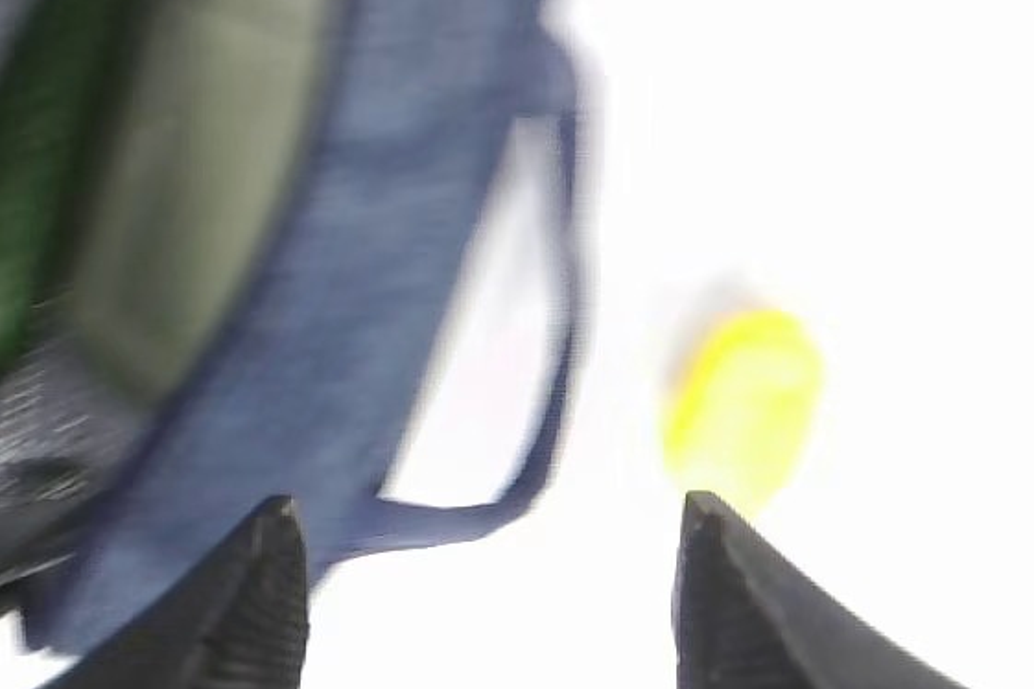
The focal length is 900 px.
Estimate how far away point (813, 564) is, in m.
0.295
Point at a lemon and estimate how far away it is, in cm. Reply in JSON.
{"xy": [741, 411], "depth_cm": 30.9}
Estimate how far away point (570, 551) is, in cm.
35.4
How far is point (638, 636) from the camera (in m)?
0.336
